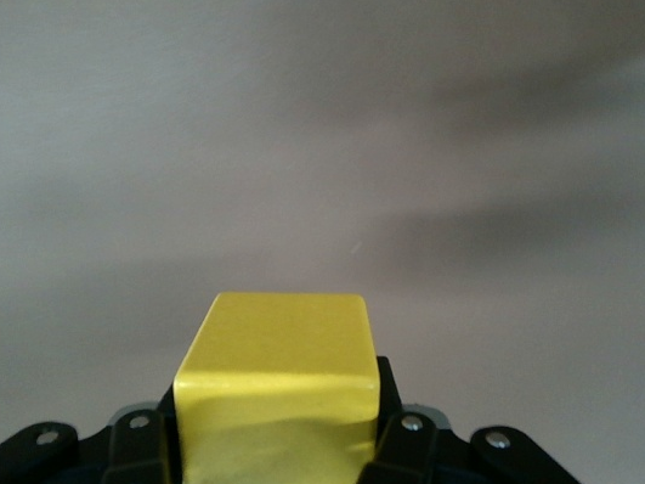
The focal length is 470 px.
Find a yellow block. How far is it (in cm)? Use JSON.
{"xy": [277, 378], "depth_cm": 11.2}
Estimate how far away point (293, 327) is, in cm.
13.5
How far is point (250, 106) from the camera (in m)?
0.28
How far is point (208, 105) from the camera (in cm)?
28.5
